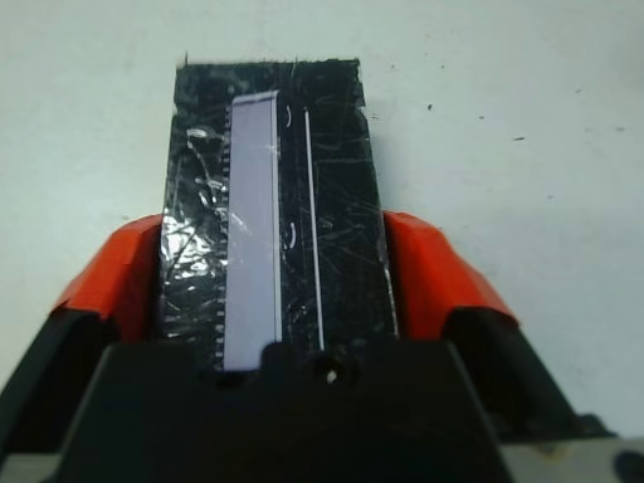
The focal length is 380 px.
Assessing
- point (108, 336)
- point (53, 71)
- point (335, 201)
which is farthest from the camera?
point (53, 71)

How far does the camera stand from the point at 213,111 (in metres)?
0.115

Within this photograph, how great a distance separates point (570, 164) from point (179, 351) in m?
0.152

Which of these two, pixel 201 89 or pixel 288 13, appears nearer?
pixel 201 89

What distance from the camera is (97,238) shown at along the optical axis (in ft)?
0.413

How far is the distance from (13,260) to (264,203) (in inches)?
3.72

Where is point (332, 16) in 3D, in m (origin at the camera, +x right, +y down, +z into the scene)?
(0.004, -0.100, 0.174)

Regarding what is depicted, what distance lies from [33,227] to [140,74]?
0.077 m

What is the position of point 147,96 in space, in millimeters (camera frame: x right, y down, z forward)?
(-72, -61, 153)

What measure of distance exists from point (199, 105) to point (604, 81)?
16.0 cm

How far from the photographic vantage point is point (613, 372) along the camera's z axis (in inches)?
4.66

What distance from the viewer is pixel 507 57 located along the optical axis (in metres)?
0.169

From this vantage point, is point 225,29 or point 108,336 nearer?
point 108,336

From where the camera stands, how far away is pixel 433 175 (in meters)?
0.145

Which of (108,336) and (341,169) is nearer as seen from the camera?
(108,336)

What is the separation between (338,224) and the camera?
0.103 meters

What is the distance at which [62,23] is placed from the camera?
6.56 inches

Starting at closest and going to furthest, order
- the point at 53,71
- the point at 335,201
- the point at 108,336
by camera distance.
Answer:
1. the point at 108,336
2. the point at 335,201
3. the point at 53,71

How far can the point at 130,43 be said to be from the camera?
0.538 ft

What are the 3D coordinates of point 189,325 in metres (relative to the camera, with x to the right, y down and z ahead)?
(-0.032, 0.020, 0.089)

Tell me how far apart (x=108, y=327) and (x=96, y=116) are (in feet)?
0.369

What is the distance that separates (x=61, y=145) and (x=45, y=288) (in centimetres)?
6.0

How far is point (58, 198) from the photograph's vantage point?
0.433 feet
